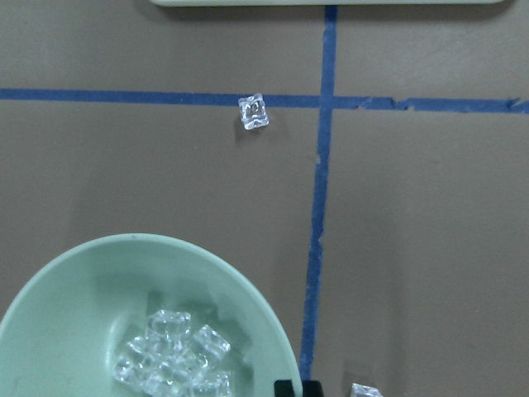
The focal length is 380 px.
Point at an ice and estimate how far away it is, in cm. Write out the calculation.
Location: (254, 117)
Edges: (249, 97), (257, 127)
Size in the image = √((257 − 249)² + (127 − 97)²) = 31 px
Actual size ≈ 2.3 cm
Depth = focal length × actual size / size in the image = 380 × 2.3 / 31 = 28.2 cm
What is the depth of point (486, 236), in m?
0.26
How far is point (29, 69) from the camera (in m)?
0.33
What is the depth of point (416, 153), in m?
0.28
